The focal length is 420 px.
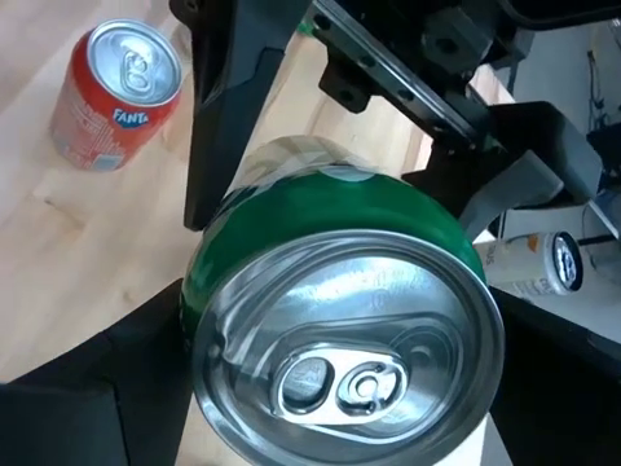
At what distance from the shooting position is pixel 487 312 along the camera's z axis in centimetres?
7.4

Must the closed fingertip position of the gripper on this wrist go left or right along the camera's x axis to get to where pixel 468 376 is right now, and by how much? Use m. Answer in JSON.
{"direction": "right", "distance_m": 0.019}

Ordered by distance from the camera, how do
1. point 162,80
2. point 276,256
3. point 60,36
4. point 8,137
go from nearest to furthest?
point 276,256 < point 162,80 < point 8,137 < point 60,36

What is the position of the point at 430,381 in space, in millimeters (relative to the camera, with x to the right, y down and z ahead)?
(22, 27, 75)

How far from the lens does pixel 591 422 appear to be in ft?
0.21

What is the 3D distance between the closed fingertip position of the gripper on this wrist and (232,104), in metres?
0.06

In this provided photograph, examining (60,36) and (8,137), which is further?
(60,36)

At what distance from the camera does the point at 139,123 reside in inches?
9.89

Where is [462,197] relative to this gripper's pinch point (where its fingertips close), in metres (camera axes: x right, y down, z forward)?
(0.045, -0.031, 0.041)

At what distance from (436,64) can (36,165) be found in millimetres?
301

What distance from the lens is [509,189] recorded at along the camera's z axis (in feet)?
0.49

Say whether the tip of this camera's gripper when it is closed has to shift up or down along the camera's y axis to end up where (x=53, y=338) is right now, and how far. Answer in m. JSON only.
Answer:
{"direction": "down", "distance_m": 0.058}

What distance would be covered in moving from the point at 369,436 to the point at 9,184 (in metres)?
0.33

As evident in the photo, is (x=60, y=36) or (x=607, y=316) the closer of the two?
(x=60, y=36)

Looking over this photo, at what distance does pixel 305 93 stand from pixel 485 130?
1.172ft

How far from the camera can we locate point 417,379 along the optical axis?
75 millimetres

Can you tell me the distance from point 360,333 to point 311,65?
489 millimetres

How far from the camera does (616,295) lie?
287.6 cm

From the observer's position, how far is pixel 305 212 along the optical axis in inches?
2.75

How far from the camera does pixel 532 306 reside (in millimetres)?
86

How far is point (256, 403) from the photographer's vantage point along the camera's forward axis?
7.2 centimetres

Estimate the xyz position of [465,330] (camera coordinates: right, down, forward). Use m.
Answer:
(0.027, 0.017, 0.074)

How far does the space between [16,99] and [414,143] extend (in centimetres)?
47.7

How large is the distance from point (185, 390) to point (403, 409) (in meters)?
0.04

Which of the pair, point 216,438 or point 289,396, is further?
point 216,438

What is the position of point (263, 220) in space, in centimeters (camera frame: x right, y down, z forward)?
(-0.8, -0.2, 7.2)

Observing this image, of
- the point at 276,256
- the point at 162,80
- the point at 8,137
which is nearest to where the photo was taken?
the point at 276,256
